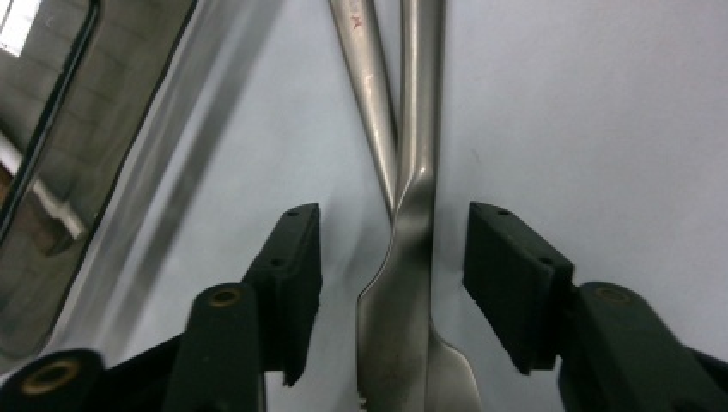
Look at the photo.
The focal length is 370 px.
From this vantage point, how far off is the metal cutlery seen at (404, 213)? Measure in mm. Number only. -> 104
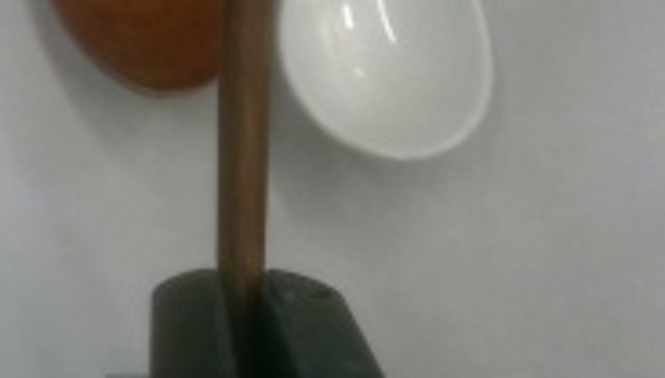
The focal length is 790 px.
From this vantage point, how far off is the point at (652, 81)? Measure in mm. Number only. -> 196
